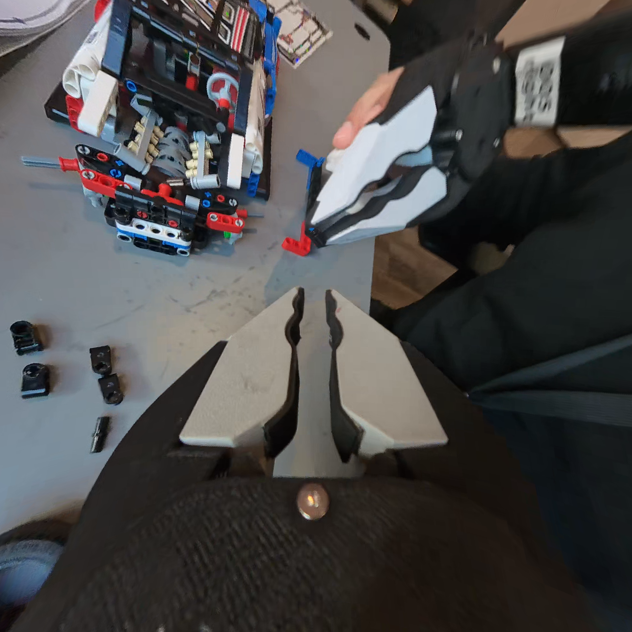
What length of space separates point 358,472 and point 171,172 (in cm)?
23.7

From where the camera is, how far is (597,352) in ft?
0.542

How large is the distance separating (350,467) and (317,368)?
0.074m

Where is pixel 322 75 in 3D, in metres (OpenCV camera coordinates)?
(0.008, -0.316, 0.349)

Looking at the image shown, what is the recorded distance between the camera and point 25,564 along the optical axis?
10.1 centimetres

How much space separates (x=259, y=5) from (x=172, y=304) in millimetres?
279

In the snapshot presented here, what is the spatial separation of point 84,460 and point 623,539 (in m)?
0.267

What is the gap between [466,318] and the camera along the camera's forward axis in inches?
9.83

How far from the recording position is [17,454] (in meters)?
0.116

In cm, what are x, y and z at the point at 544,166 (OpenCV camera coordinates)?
(26.2, -17.1, 30.3)

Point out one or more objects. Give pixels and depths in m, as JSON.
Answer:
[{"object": "grey table", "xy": [136, 308], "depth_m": 0.157}, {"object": "half-built car", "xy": [170, 136], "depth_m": 0.168}]

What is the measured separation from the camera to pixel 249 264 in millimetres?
204

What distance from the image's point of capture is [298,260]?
0.752 feet

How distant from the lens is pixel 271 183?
0.797 ft

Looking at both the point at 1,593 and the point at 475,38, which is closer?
the point at 1,593

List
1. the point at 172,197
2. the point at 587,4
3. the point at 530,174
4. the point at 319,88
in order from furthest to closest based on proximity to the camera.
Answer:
the point at 587,4, the point at 319,88, the point at 530,174, the point at 172,197

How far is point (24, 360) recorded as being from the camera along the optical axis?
0.126 m

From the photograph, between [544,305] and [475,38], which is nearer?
[475,38]
